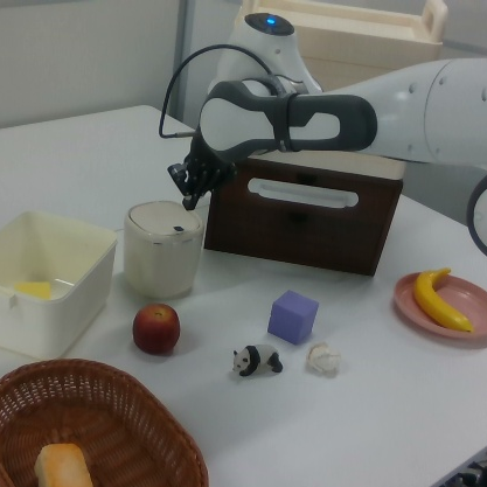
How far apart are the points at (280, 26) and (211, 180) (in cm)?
28.5
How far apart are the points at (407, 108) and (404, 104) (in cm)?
0.5
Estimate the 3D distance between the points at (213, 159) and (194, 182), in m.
0.078
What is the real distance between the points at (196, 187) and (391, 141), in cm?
43.2
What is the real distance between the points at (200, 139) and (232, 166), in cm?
10.8
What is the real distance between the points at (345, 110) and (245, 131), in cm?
13.9
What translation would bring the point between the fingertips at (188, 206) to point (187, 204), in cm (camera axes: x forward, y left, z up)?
-1.5, 0.3, 0.0
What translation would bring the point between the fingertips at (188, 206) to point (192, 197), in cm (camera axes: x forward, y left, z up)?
-2.8, -0.5, 1.1
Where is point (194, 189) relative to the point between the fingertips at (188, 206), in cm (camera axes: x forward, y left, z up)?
-5.2, -0.8, 2.1
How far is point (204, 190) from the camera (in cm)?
118.0
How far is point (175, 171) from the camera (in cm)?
112.3
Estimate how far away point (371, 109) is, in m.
0.761
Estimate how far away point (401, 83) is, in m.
0.754
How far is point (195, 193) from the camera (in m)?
1.174
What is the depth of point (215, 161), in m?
1.091
